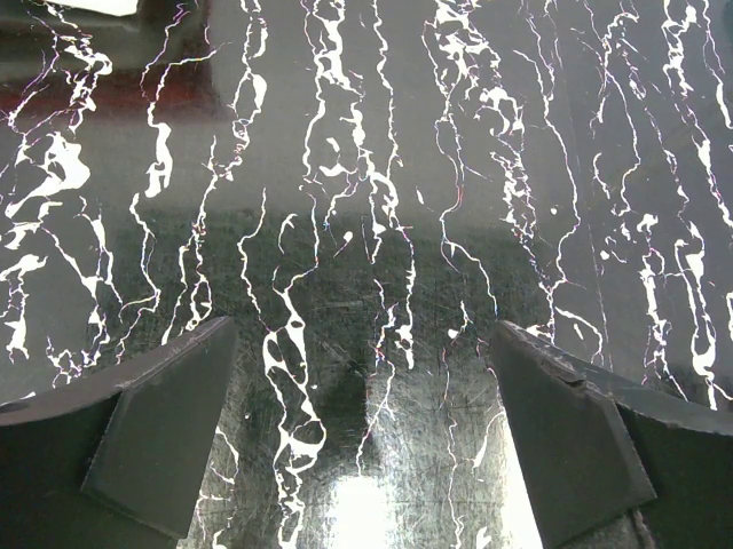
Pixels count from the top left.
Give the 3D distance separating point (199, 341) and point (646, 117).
0.410 m.
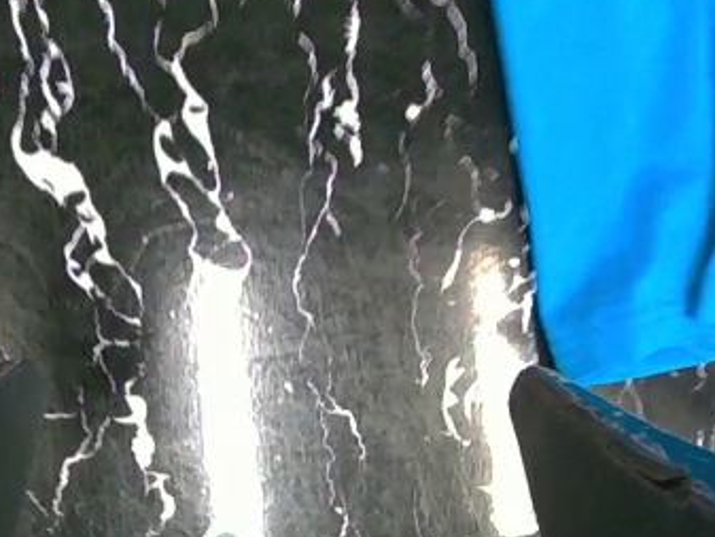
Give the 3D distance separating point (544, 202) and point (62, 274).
0.216 m.
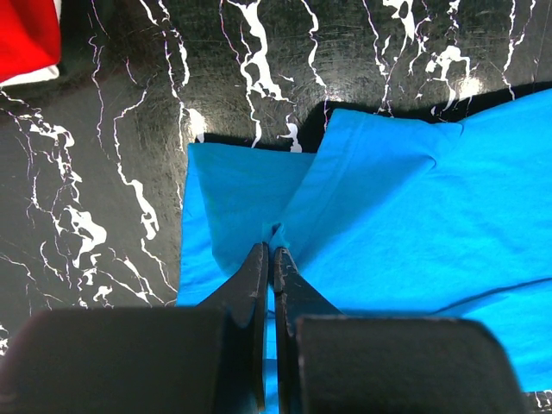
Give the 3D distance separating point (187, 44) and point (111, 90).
0.063 m.
